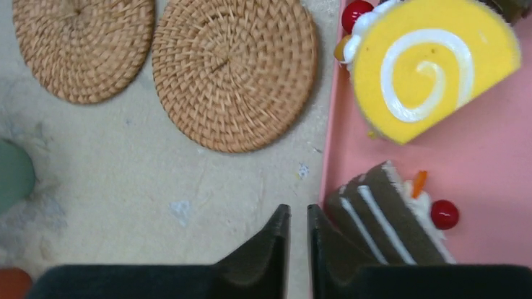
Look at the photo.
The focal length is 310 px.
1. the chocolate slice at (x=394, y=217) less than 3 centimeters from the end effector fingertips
no
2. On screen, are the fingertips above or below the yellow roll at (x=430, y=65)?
In the frame, the fingertips are below the yellow roll at (x=430, y=65).
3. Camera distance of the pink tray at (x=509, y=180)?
14.9 centimeters, roughly.
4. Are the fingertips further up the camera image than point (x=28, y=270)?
Yes.
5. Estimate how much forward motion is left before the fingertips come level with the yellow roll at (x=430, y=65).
2.3 centimeters along the approach axis.
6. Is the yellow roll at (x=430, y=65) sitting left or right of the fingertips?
Should be right.
